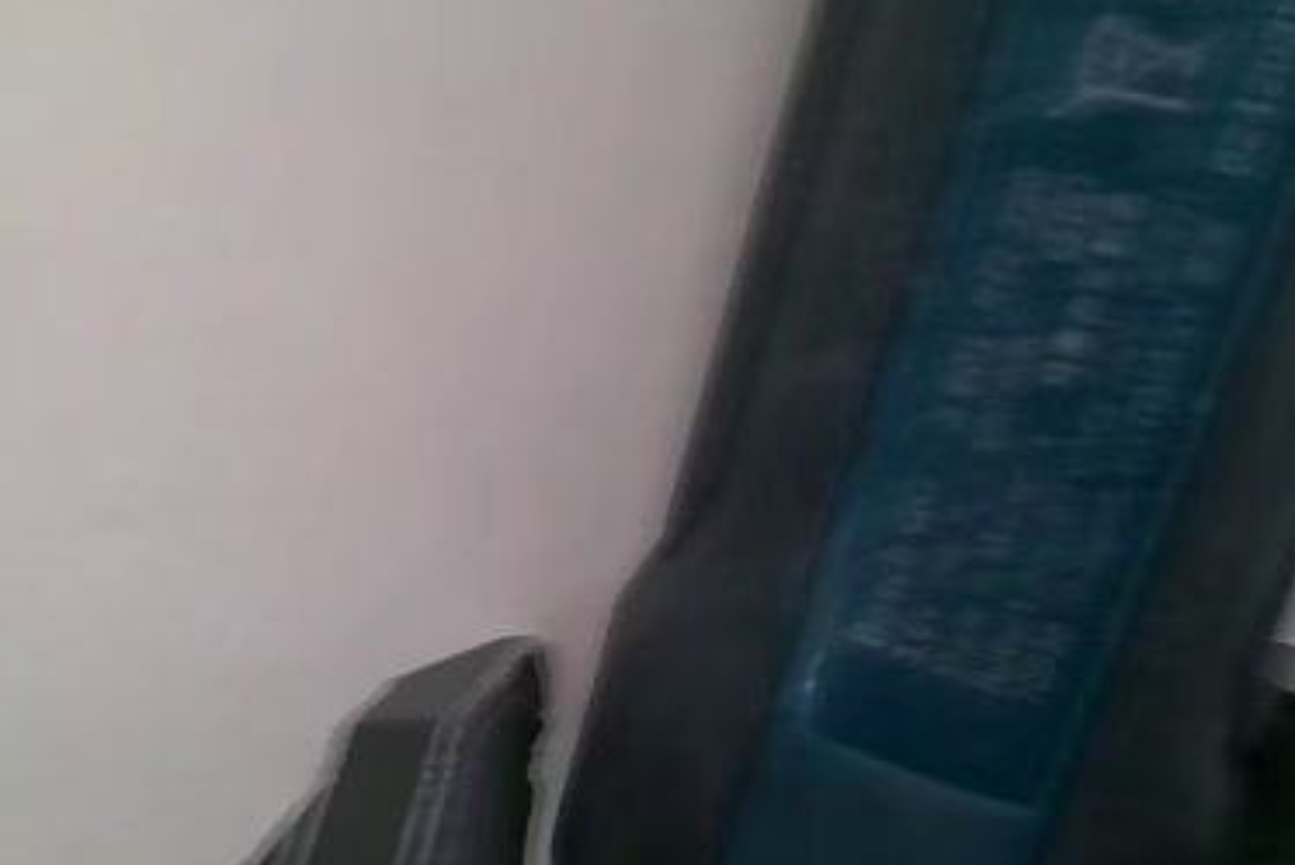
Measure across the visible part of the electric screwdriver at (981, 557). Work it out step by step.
Real size ~ 3.4 cm
Edges: (689, 460), (1262, 652)
Apparent size = sqrt((1262 - 689)**2 + (652 - 460)**2) = 604 px
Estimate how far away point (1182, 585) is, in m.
0.070
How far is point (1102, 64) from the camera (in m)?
0.064
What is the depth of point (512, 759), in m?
0.089
